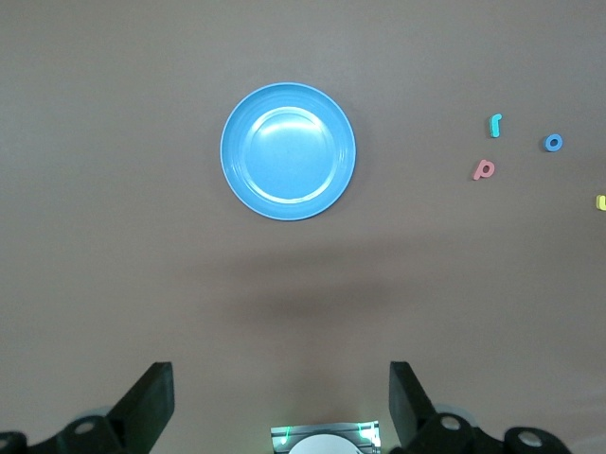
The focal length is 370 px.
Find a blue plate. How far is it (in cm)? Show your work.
Pixel: (287, 139)
Edges: (288, 82), (288, 219)
Span in the image = 219 - 82 = 137 px
Actual span ≈ 19.9 cm
Depth = focal length · actual span / span in the image = 370 · 19.9 / 137 = 53.7 cm
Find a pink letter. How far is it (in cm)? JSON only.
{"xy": [485, 170], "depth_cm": 55.9}
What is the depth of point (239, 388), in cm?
64.6
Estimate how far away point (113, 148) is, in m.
0.56
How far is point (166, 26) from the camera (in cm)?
52.7
